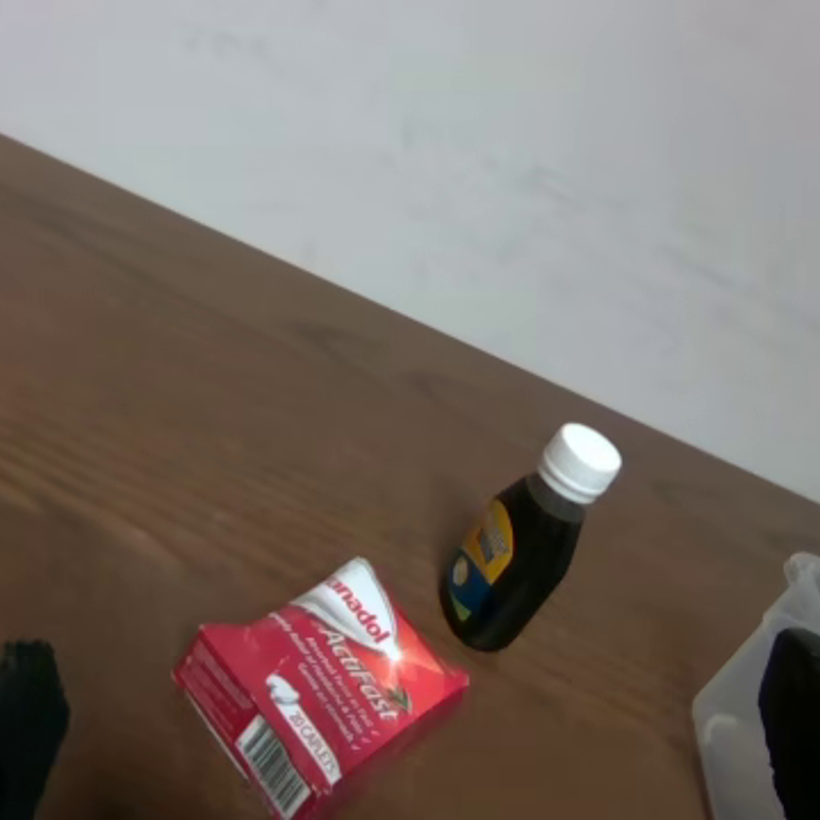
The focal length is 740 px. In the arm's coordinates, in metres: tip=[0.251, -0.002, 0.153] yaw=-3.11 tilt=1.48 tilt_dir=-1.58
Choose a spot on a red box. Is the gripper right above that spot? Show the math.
Red box: pixel (322, 691)
Spot straight below the gripper: below the picture
Gap right in the picture ≈ 0.035 m
Gap up in the picture ≈ 0.100 m
Picture right, in the arm's axes = (cos(yaw), sin(yaw)) = (cos(-3.11), sin(-3.11)) = (-1.000, -0.032)
Picture up, in the arm's axes = (-sin(yaw), cos(yaw)) = (0.032, -1.000)
Move = gap right * picture right + gap up * picture up = 0.035 * (-1.000, -0.032) + 0.100 * (0.032, -1.000) = (-0.032, -0.101) m
Target = tip + move = (0.251, -0.002) + (-0.032, -0.101) = (0.219, -0.103) m
Distance to move = sqrt((-0.032)^2 + (-0.101)^2) = 0.106 m
Lined up (within 0.02 m)? 0.106 >= 0.02, so no
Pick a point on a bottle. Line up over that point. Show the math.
Bottle: pixel (522, 547)
Spot straight below the gripper: below the picture
Gap right in the picture ≈ 0.109 m
Gap up in the picture ≈ 0.178 m
Picture right, in the arm's axes = (cos(yaw), sin(yaw)) = (cos(-3.11), sin(-3.11)) = (-1.000, -0.032)
Picture up, in the arm's axes = (-sin(yaw), cos(yaw)) = (0.032, -1.000)
Move = gap right * picture right + gap up * picture up = 0.109 * (-1.000, -0.032) + 0.178 * (0.032, -1.000) = (-0.103, -0.181) m
Target = tip + move = (0.251, -0.002) + (-0.103, -0.181) = (0.148, -0.183) m
Distance to move = sqrt((-0.103)^2 + (-0.181)^2) = 0.208 m
Already lined up (within 0.02 m)? 0.208 >= 0.02, so no
